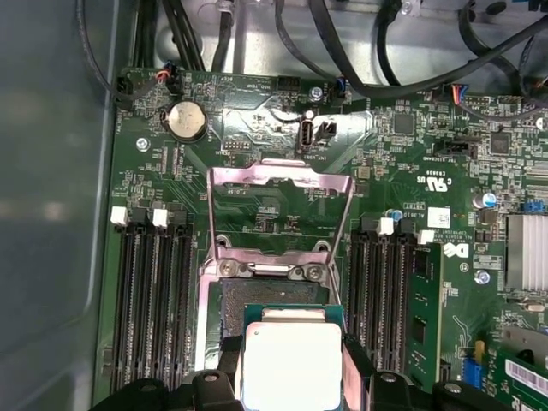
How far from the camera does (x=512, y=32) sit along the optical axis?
216mm

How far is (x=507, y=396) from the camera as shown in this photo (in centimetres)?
16.0

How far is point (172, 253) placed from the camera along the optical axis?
18.2 centimetres

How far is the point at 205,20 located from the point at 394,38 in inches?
4.63

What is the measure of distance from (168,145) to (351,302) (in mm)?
133

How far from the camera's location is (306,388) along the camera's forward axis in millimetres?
144

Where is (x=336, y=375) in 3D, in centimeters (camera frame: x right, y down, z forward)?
(2.7, 7.1, 14.4)

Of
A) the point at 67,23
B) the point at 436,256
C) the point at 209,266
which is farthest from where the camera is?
the point at 209,266

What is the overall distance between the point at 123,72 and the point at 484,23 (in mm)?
225

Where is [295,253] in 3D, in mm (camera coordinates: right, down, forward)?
(13, 24, 185)

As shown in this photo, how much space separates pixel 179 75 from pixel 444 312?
19.7 cm

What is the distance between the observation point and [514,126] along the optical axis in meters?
0.198

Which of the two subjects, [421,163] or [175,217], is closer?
[175,217]

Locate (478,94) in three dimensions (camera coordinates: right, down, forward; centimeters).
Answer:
(12.2, -6.8, 20.0)

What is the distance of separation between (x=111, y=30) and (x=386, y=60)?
15.5 cm

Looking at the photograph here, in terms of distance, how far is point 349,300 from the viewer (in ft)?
0.609

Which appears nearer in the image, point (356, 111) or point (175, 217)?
point (175, 217)

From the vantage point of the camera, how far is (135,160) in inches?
7.32

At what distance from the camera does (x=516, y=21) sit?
0.216m

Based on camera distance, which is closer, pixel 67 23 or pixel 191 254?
pixel 67 23

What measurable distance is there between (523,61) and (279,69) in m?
0.139

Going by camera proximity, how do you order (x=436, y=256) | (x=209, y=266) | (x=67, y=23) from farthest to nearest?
(x=209, y=266) > (x=436, y=256) > (x=67, y=23)

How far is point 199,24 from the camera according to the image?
20.8 centimetres
